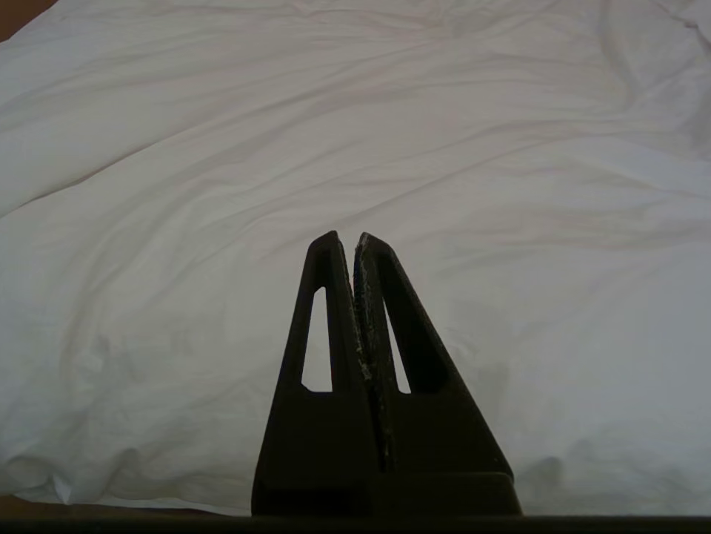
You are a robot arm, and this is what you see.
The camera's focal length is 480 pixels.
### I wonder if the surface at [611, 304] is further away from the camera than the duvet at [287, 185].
No.

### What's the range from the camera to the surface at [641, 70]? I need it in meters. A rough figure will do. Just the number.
0.76

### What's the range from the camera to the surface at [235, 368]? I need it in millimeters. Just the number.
350

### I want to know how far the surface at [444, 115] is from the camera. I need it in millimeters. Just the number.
603

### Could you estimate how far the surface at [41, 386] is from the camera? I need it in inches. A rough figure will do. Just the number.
14

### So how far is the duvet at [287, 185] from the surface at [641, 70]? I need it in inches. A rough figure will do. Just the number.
24

